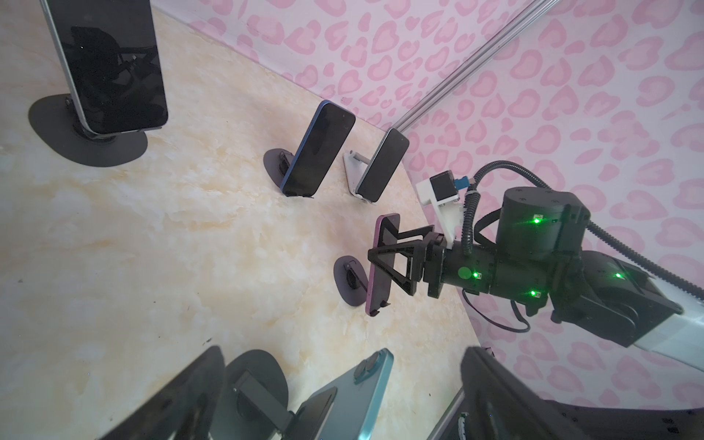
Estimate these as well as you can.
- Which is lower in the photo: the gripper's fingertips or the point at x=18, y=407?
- The point at x=18, y=407 is lower in the photo.
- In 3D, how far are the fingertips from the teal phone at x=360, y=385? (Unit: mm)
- Measured at the fingertips, my distance to the teal phone at x=360, y=385 is 115 mm.
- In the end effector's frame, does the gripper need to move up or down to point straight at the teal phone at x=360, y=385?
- In the tool frame, pointing straight at the teal phone at x=360, y=385 requires the gripper to move down.
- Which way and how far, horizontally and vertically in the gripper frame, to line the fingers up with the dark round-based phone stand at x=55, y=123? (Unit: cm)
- The in-plane displacement from the gripper axis to the dark round-based phone stand at x=55, y=123 amounts to 27.4 cm to the left and 6.0 cm up.
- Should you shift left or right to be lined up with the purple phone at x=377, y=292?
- In this image, the purple phone at x=377, y=292 sits on the gripper's right.
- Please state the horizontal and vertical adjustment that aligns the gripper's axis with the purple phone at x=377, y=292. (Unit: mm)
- The in-plane displacement from the gripper axis to the purple phone at x=377, y=292 amounts to 58 mm to the right and 179 mm down.
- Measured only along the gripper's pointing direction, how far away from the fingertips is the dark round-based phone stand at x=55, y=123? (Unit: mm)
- The forward offset of the dark round-based phone stand at x=55, y=123 from the gripper's fingertips along the gripper's axis is 193 mm.
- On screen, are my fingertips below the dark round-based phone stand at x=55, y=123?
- Yes.
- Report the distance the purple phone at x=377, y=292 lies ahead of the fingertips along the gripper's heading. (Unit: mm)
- The fingertips would draw even with the purple phone at x=377, y=292 after a forward move of 234 mm.
